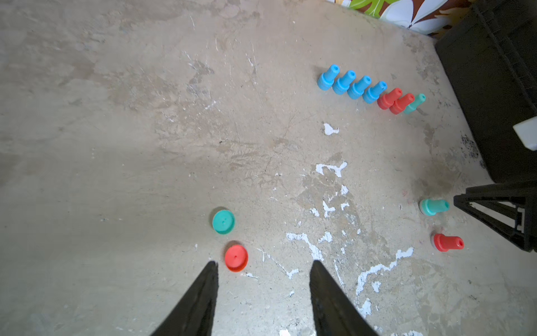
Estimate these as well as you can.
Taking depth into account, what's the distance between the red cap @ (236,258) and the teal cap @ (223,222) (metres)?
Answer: 0.041 metres or so.
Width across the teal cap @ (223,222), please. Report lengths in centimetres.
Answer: My estimate is 2.7 centimetres.
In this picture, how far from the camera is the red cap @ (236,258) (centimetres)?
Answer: 21.6 centimetres, roughly.
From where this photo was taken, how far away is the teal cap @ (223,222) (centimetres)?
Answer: I'd estimate 22.3 centimetres.
